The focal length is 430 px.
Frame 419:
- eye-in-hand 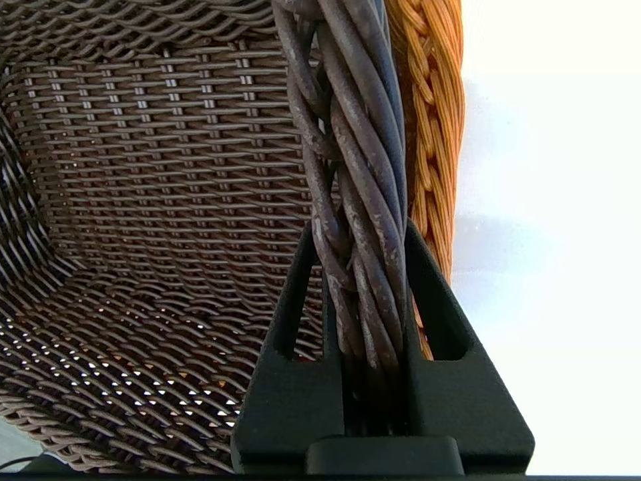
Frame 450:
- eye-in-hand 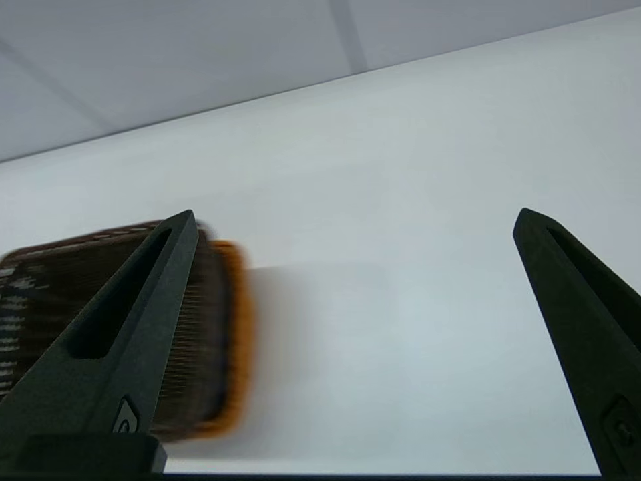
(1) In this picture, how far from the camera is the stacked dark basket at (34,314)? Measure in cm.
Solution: Looks like 48.3 centimeters.
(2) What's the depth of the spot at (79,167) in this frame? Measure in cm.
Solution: Somewhere near 72.8 centimeters.
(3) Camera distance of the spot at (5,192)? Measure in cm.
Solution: The camera is 75.9 centimeters from the spot at (5,192).
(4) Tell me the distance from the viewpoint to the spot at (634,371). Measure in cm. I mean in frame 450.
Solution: I'd say 7.6 centimeters.
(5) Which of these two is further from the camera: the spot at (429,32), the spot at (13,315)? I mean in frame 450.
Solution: The farther one is the spot at (429,32).
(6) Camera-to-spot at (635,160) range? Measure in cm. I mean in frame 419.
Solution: Looks like 22.3 centimeters.
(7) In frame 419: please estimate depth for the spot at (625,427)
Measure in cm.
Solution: It's 26.3 centimeters away.
